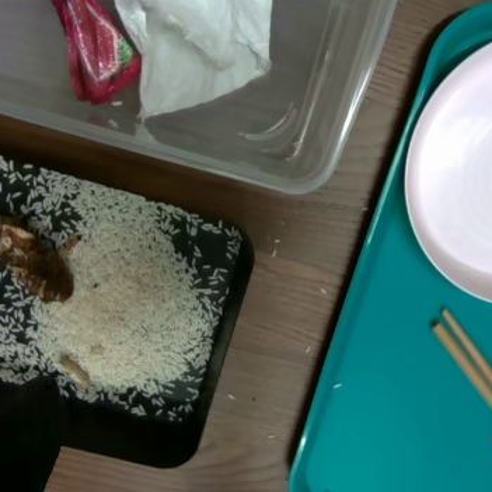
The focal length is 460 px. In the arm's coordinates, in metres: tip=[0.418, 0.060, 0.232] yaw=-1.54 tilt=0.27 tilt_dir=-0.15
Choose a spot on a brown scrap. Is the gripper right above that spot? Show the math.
Brown scrap: at (37, 262)
Spot straight below the gripper: (265, 225)
Gap right in the image ≈ -0.154 m
Gap up in the image ≈ -0.022 m
Image right, in the arm's axes = (cos(yaw), sin(yaw)) = (cos(-1.54), sin(-1.54)) = (0.031, -1.000)
Image up, in the arm's axes = (-sin(yaw), cos(yaw)) = (1.000, 0.031)
Move = gap right · image right + gap up · image up = -0.154 · (0.031, -1.000) + (-0.022) · (1.000, 0.031) = (-0.027, 0.153) m
Target = tip + move = (0.418, 0.060) + (-0.027, 0.153) = (0.391, 0.213) m
Length of the move = √((-0.027)² + 0.153²) = 0.155 m
Lined up (within 0.02 m)? 0.155 ≥ 0.02, so no
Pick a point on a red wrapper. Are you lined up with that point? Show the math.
Red wrapper: at (105, 59)
Spot straight below the gripper: (265, 225)
Gap right in the image ≈ -0.098 m
Gap up in the image ≈ 0.107 m
Image right, in the arm's axes = (cos(yaw), sin(yaw)) = (cos(-1.54), sin(-1.54)) = (0.031, -1.000)
Image up, in the arm's axes = (-sin(yaw), cos(yaw)) = (1.000, 0.031)
Move = gap right · image right + gap up · image up = -0.098 · (0.031, -1.000) + 0.107 · (1.000, 0.031) = (0.104, 0.101) m
Target = tip + move = (0.418, 0.060) + (0.104, 0.101) = (0.522, 0.161) m
Length of the move = √(0.104² + 0.101²) = 0.145 m
Lined up (within 0.02 m)? 0.145 ≥ 0.02, so no
